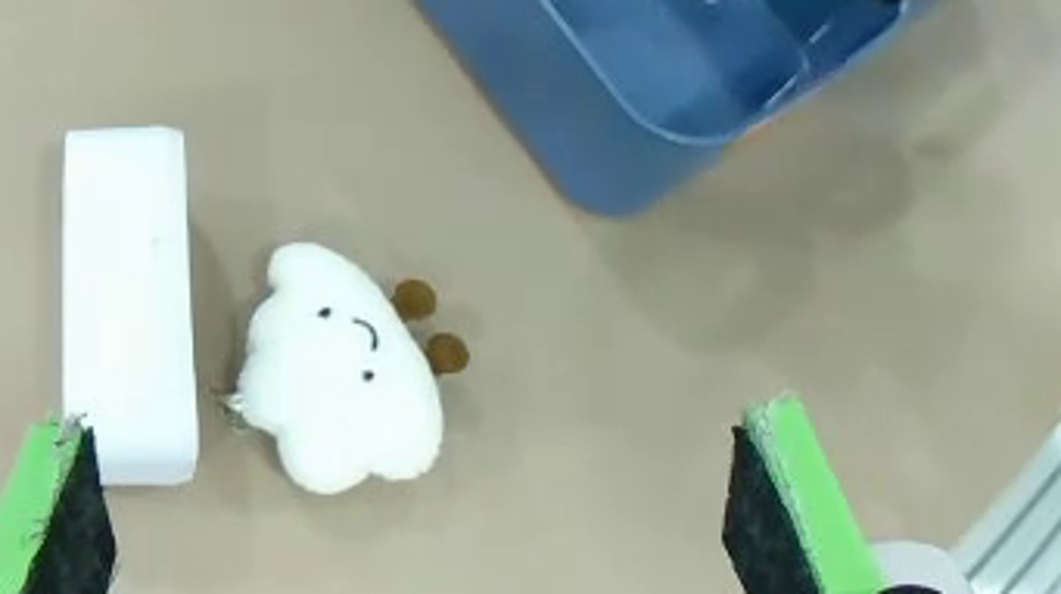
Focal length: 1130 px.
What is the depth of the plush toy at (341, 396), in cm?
46.6
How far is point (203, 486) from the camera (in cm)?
44.4
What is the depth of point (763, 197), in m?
0.576
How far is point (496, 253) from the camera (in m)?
0.525
